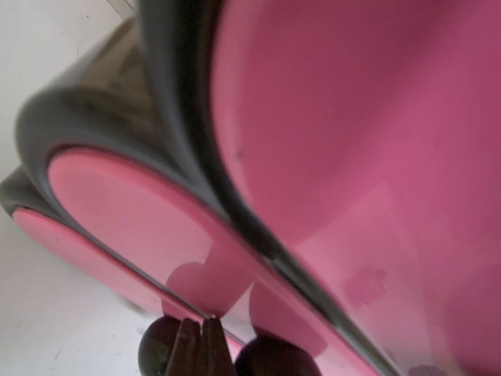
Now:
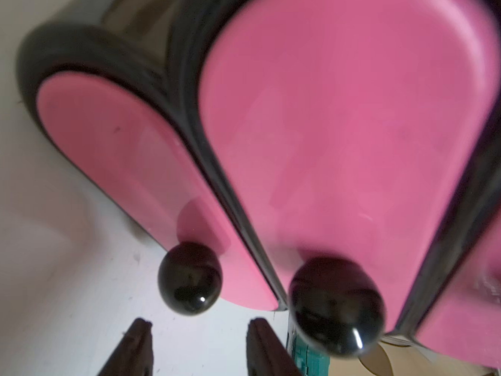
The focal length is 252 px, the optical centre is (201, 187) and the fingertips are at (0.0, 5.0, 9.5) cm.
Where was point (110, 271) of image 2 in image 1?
[111, 347]
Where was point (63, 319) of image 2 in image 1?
out of view
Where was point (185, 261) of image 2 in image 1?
[160, 337]
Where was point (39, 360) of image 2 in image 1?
out of view
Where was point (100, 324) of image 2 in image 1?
out of view
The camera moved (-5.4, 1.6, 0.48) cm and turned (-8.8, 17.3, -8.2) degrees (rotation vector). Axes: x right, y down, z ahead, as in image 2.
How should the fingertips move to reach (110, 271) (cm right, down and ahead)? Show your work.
Match in image 1: (111, 347)
Lens distortion: small
Corrected for the turn = (111, 347) rotated by (8.8, -17.3, 8.2) degrees = (1, 299)
Disparity in x = 1 − 110 = -109 px
Pixels from centre = 1 − 201 = -200 px
Depth = (focal length × move right − pixels from centre × move ahead) / disparity = (252 × (-5.4) − (-200) × 0.48) / (-109) = (-1360.8 − (-96)) / (-109) = -1264.8 / (-109) = 11.6 cm
Right of the camera ≈ -4.2 cm
Down from the camera ≈ 3.6 cm
Offset = (right, down, depth) − fingertips = (-4.2, 3.6, 11.6) − (0.0, 5.0, 9.5) = (-4.2, -1.4, 2.1) cm
If I closed now, would that point be between the fingertips? no
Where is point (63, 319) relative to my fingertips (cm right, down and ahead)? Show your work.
Match in image 1: out of view, so can't triangulate
Depth by eye ≈ 10.0 cm
Right of the camera ≈ -5.5 cm
Down from the camera ≈ 4.9 cm
Offset = (right, down, depth) − fingertips = (-5.5, 4.9, 10.0) − (0.0, 5.0, 9.5) = (-5.5, -0.1, 0.5) cm
If I closed now, would that point be between the fingertips? no
